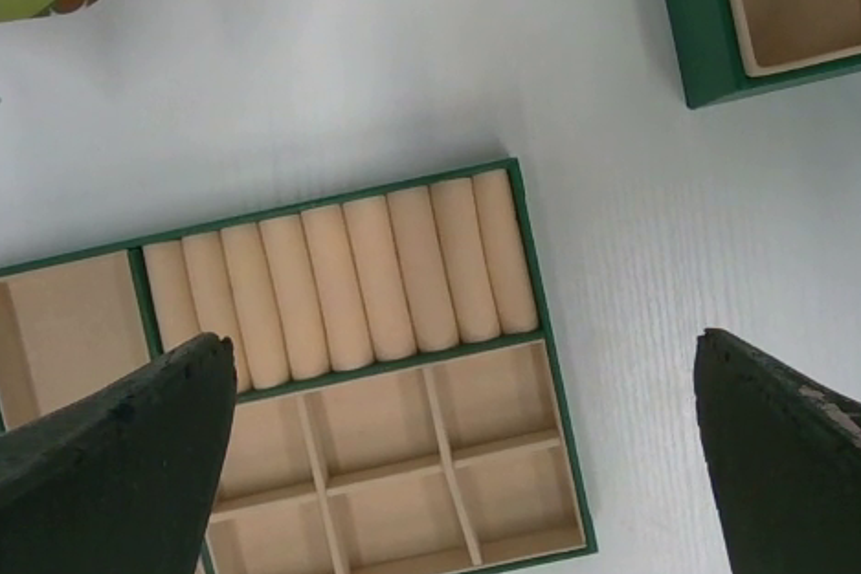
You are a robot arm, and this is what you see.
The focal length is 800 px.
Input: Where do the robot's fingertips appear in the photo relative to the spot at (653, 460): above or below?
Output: above
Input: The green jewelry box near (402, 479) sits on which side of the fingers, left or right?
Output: left
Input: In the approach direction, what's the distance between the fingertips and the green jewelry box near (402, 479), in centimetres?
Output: 5.1 cm
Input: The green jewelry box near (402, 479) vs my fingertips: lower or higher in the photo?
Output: lower
